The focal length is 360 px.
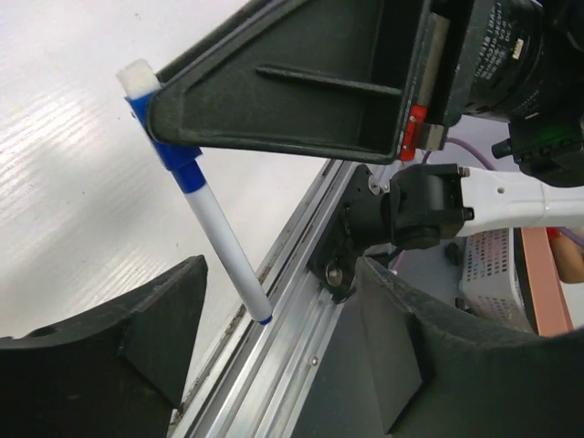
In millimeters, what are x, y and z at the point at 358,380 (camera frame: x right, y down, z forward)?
(78, 192, 434)

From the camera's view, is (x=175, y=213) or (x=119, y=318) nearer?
(x=119, y=318)

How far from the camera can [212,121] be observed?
0.10 meters

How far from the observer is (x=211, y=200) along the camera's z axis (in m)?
0.12

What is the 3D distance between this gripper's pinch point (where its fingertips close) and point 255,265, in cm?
20.9

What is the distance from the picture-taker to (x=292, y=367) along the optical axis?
363 millimetres

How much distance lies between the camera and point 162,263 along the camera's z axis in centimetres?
28.5

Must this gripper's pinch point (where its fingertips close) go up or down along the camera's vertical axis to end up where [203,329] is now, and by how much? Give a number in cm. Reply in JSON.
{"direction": "down", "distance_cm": 7.3}

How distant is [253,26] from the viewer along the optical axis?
10.0cm

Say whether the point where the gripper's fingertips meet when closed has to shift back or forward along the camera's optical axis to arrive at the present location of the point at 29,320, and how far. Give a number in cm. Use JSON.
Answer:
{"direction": "forward", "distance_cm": 6.8}

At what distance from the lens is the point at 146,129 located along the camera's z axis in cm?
10.1

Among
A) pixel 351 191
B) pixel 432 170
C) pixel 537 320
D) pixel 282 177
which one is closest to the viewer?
pixel 432 170

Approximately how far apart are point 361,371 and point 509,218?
0.25 metres

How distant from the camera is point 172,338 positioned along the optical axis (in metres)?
0.11

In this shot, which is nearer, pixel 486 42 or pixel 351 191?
pixel 486 42

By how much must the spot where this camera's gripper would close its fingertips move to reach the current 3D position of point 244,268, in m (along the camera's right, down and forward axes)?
(-0.013, 0.000, -0.019)

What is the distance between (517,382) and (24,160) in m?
0.28

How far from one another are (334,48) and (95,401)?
11.2 centimetres

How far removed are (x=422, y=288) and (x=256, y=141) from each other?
546 mm

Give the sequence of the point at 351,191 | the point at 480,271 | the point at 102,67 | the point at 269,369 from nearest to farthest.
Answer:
the point at 102,67
the point at 269,369
the point at 351,191
the point at 480,271

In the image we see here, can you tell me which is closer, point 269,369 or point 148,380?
point 148,380

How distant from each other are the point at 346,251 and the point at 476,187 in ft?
0.52

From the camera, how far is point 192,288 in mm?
131

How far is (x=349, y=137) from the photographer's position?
0.12 m

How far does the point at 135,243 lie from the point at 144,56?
162 mm

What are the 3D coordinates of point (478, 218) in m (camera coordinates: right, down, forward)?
(0.182, -0.005, 0.351)

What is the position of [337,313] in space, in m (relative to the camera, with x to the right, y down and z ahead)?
(0.051, 0.107, 0.427)
